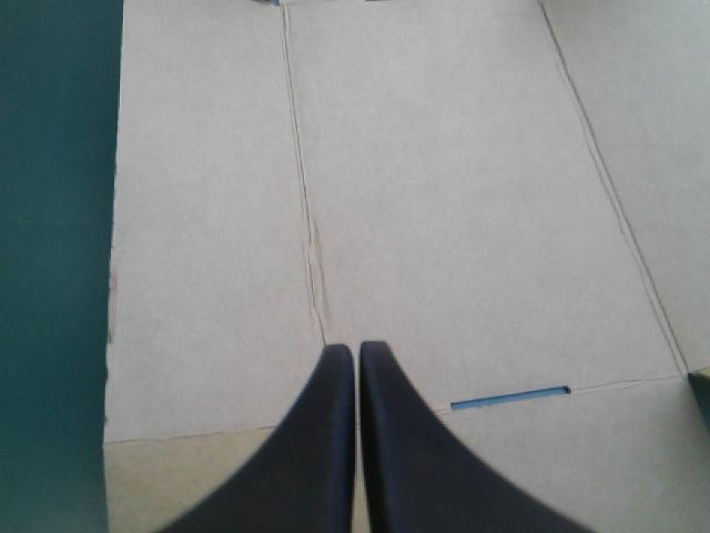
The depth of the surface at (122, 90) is 33 centimeters.
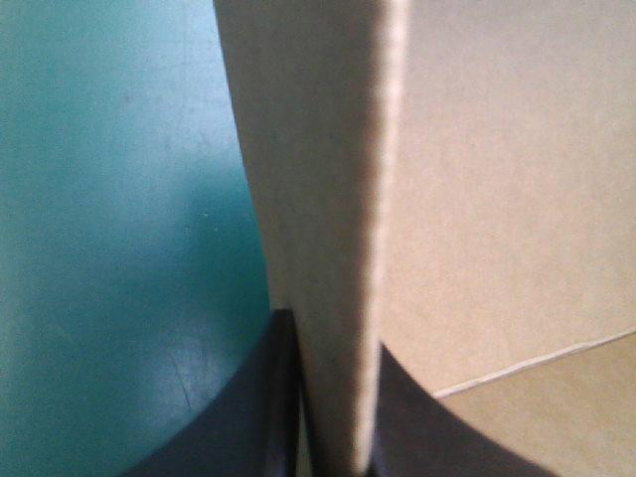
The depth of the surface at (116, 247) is 28 centimeters.
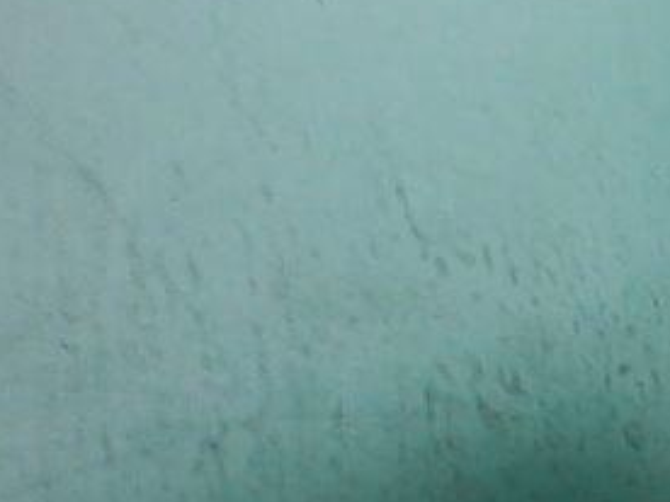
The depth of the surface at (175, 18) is 36 centimeters.
